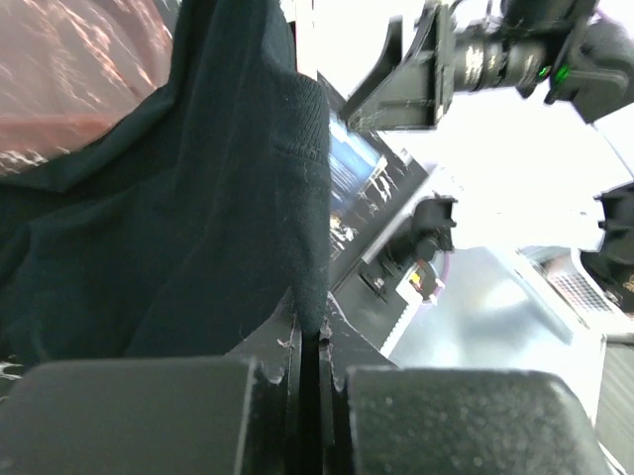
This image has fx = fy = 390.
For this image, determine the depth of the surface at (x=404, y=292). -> ~27.4in
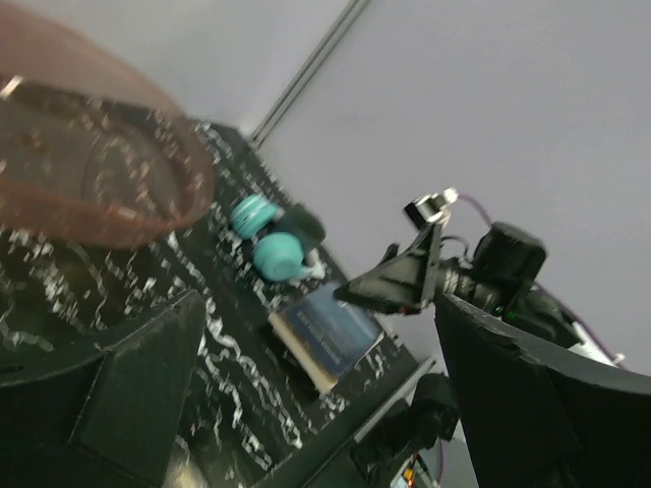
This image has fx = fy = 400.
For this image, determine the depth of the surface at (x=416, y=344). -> ~36.3in
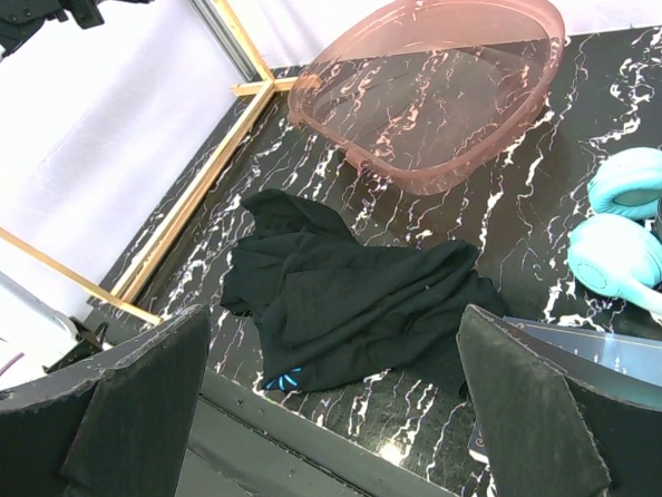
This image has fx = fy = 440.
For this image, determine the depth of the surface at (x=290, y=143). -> ~34.7in
